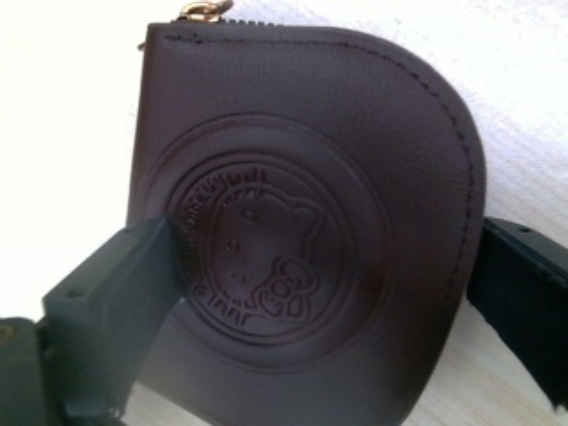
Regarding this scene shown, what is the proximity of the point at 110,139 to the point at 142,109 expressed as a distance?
4.3 centimetres

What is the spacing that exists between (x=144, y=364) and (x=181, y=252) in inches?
1.12

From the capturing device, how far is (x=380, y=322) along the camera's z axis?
9.0 centimetres

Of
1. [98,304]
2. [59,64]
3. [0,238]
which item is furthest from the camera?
[0,238]

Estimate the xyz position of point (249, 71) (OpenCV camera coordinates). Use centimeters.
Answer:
(-0.7, -3.0, 8.3)

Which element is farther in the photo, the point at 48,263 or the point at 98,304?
the point at 48,263

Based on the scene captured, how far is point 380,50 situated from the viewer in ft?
0.250

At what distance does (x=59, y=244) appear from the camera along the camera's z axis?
14.2 centimetres

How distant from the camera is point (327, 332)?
9.2 cm

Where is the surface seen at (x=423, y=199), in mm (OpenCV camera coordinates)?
(30, -3, 81)

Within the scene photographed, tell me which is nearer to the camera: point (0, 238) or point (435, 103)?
point (435, 103)

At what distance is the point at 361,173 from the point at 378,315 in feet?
0.110

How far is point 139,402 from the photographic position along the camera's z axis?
0.147 meters

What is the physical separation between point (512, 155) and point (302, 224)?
5.9 centimetres

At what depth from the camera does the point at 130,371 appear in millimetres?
70

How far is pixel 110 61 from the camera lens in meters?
0.121

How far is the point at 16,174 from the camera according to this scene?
5.50 inches

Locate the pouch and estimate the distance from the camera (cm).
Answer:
(302, 205), 8.7 cm
